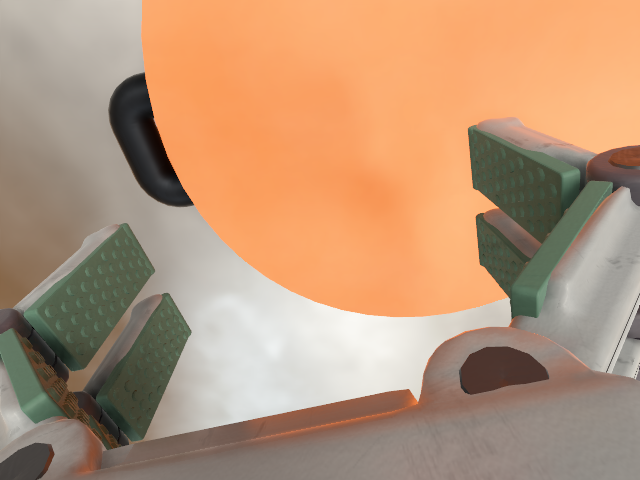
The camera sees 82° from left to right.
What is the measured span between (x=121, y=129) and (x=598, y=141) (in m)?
0.22

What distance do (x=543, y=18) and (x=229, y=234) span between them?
0.16 metres

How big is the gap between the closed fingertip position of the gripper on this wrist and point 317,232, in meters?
0.05

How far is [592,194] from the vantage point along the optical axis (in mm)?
62

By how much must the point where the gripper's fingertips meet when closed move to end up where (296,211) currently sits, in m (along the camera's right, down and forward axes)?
(-0.008, -0.015, 0.048)

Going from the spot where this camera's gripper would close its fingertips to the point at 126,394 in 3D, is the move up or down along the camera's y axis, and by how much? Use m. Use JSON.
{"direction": "down", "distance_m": 0.043}

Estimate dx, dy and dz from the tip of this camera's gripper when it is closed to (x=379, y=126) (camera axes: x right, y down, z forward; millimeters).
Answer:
(29, -50, 30)

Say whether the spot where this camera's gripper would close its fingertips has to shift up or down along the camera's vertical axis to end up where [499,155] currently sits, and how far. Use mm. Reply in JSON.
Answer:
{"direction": "up", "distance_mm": 22}

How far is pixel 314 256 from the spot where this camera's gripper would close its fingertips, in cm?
6.1

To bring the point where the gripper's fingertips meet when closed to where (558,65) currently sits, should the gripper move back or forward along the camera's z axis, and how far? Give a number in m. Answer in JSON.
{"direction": "forward", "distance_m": 0.019}

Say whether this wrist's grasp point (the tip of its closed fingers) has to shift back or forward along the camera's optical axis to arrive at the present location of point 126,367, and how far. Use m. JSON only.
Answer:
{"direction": "back", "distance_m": 0.022}

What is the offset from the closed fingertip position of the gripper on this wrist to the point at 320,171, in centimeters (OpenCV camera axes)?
(0.3, -3.2, 3.9)

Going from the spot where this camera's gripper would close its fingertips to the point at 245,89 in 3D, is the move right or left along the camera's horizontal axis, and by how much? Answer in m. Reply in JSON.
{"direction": "left", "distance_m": 0.027}

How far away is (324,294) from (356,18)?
5.08 inches

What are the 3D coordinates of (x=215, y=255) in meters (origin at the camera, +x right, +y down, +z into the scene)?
(-0.094, 0.014, 0.333)

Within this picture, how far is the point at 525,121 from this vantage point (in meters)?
0.16

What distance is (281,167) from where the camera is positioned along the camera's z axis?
16.7 cm

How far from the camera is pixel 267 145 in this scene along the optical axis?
0.16 meters

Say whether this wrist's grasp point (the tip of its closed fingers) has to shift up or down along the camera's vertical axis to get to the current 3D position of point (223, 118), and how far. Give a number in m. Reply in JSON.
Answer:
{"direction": "up", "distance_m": 0.052}

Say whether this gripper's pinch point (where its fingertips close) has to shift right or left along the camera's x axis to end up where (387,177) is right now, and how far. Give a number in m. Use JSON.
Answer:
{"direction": "right", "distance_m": 0.034}
